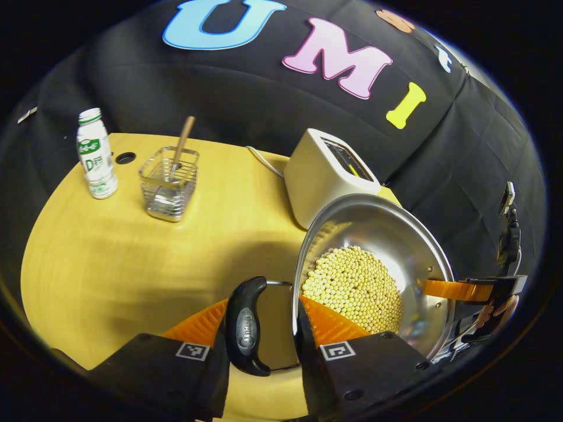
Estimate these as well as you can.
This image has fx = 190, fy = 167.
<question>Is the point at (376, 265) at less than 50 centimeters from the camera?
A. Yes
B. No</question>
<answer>A</answer>
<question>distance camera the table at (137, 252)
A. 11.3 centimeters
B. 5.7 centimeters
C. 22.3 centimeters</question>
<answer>C</answer>
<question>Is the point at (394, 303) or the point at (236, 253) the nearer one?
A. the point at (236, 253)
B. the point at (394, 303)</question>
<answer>B</answer>
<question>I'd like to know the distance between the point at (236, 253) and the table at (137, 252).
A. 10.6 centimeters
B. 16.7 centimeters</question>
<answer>B</answer>
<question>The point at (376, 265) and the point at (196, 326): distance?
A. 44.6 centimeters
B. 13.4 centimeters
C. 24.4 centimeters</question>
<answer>C</answer>
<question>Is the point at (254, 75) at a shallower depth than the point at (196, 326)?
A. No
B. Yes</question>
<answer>A</answer>
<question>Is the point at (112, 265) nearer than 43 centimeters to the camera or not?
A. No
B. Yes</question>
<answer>B</answer>
